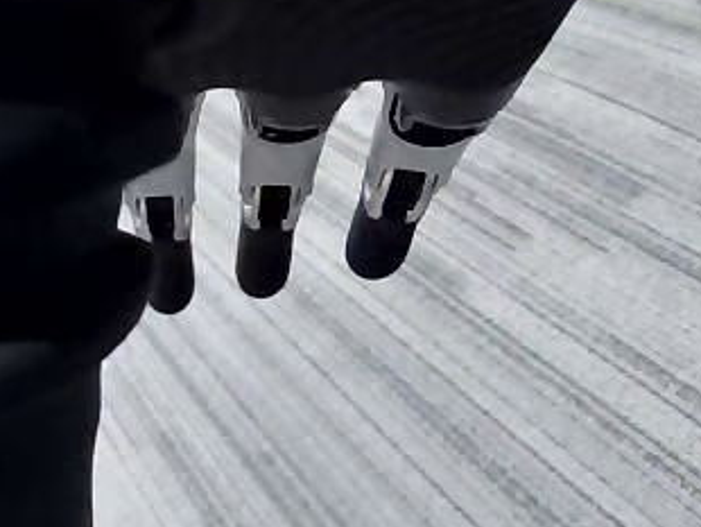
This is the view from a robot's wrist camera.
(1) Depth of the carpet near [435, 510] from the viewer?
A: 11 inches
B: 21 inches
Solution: B
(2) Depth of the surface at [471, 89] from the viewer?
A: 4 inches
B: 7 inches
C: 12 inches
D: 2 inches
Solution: A
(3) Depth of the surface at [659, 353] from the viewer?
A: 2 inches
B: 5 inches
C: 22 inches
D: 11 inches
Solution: C
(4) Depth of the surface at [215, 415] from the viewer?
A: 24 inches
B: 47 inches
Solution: A
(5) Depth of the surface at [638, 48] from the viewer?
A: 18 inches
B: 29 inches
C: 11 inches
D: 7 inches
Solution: B
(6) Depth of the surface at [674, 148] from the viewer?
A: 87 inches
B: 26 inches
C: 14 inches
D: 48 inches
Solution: B
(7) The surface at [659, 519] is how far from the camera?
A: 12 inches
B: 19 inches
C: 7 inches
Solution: B
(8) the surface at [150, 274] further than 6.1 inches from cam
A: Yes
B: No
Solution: B
